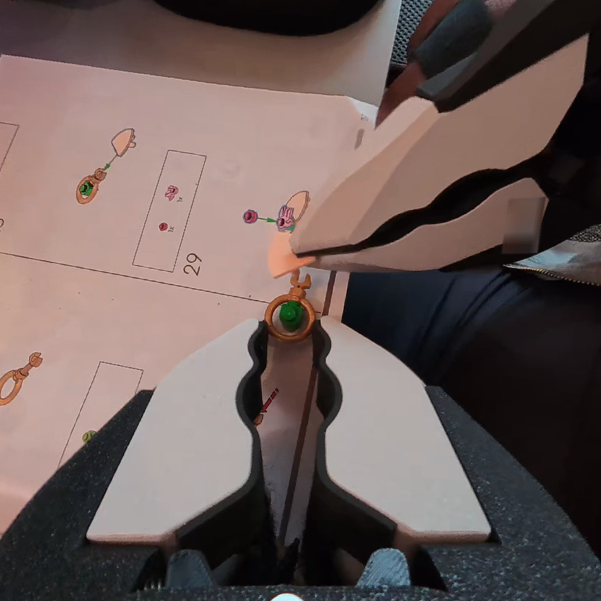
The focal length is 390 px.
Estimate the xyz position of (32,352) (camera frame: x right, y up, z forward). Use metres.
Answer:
(-0.103, -0.021, 0.144)

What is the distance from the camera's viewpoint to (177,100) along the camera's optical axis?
0.606 ft

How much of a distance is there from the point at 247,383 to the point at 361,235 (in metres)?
0.061

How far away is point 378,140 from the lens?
12.2cm

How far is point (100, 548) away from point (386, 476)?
50 millimetres

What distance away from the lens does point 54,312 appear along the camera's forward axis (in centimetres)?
15.0

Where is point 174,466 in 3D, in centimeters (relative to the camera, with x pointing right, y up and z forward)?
(-2.5, -3.2, 7.1)

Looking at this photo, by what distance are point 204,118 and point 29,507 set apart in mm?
165

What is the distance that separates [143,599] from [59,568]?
0.69 inches

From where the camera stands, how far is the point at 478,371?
190 mm

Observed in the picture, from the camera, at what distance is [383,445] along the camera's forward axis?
0.251 feet

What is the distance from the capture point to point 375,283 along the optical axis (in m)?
0.251

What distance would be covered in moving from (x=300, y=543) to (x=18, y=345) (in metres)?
0.128

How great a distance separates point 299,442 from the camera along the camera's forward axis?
0.439 ft

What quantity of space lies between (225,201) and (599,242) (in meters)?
0.171

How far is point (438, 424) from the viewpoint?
0.082m

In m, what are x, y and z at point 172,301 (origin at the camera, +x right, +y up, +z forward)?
(-0.050, -0.002, 0.152)

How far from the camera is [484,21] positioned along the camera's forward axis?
0.420ft
